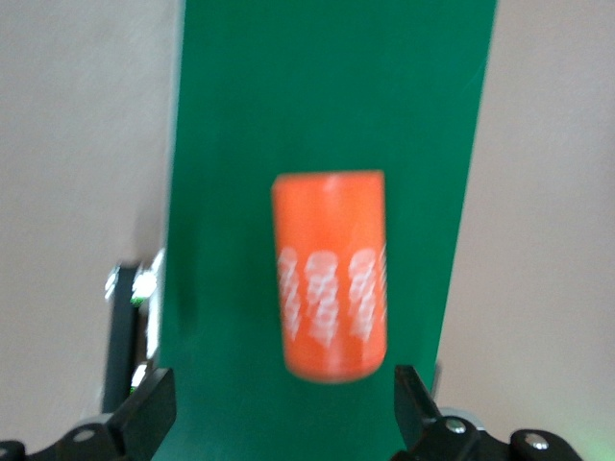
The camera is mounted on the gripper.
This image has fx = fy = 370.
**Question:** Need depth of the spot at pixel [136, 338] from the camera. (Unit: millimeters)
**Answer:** The camera is 190 mm from the spot at pixel [136, 338].

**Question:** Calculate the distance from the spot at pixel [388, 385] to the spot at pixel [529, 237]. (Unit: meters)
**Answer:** Approximately 0.189 m.

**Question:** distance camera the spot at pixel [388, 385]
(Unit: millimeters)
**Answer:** Approximately 206 mm.

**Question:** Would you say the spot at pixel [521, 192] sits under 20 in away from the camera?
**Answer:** yes

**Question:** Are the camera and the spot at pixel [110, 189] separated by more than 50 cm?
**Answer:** no

